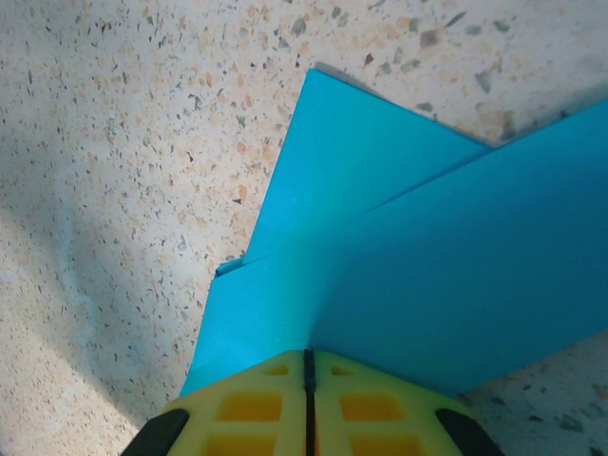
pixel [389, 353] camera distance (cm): 7.9
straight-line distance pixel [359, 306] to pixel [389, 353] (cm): 1.2
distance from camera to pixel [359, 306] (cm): 8.1
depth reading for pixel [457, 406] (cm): 6.4
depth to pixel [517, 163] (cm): 6.0
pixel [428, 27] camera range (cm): 6.5
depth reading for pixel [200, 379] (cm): 11.9
